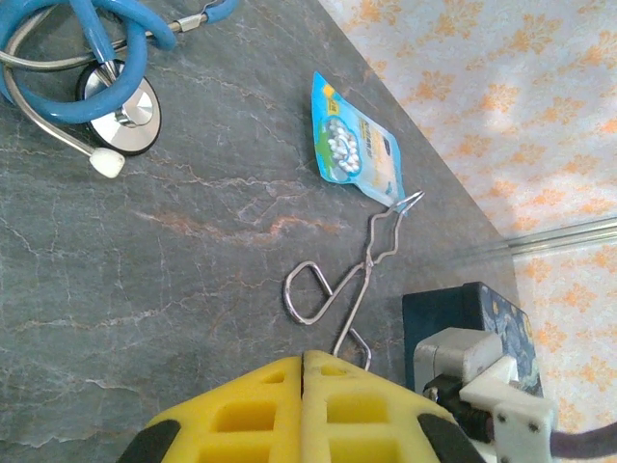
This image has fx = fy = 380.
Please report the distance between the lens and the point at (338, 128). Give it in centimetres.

32.8 cm

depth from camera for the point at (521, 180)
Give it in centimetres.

67.2 cm

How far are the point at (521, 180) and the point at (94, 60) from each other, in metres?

0.696 m

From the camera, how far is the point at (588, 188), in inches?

26.4 in

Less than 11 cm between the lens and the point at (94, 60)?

nope

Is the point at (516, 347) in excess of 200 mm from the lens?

yep

